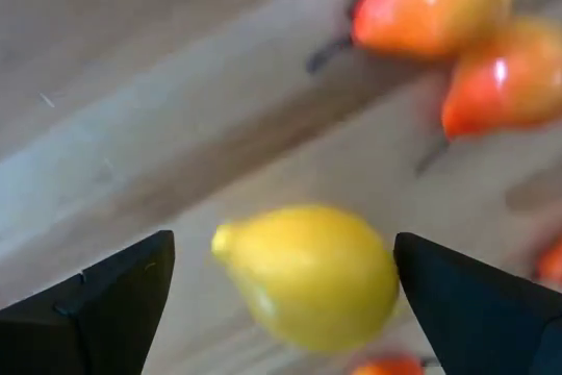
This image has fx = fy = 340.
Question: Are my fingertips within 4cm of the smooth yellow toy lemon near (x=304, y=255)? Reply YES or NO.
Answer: YES

